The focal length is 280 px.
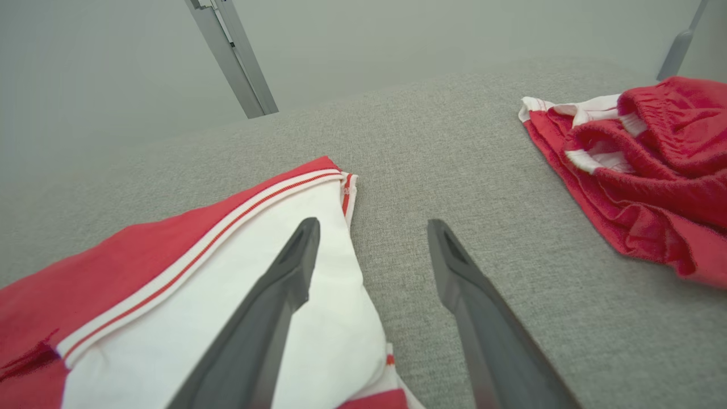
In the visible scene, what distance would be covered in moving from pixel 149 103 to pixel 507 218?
731 millimetres

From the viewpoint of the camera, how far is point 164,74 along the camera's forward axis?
0.559 meters

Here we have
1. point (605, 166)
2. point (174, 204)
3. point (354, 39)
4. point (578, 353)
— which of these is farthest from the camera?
point (354, 39)

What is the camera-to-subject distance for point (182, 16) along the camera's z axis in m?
0.498

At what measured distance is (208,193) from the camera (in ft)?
0.794

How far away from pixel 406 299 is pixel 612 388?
86mm

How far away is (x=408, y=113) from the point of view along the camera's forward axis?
26.7 cm

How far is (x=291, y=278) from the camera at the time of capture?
80 millimetres

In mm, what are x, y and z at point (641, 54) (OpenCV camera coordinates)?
(633, -335, 599)

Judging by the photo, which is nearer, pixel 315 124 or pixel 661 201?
pixel 661 201

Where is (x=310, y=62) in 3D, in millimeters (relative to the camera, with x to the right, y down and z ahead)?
(-106, -286, 569)

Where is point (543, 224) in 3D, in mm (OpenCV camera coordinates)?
(101, 12, 154)

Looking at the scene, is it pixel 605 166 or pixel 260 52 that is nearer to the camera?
pixel 605 166

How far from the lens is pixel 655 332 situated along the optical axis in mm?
110

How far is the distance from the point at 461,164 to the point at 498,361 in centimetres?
15.6

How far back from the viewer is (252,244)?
159 millimetres

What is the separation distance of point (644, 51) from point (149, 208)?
963mm

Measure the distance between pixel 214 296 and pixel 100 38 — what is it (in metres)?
0.656

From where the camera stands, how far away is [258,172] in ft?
0.813

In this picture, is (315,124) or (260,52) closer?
(315,124)

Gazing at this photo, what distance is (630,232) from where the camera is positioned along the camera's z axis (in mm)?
132

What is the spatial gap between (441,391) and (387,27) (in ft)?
1.940

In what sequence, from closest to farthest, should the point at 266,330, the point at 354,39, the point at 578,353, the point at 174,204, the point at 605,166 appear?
1. the point at 266,330
2. the point at 578,353
3. the point at 605,166
4. the point at 174,204
5. the point at 354,39
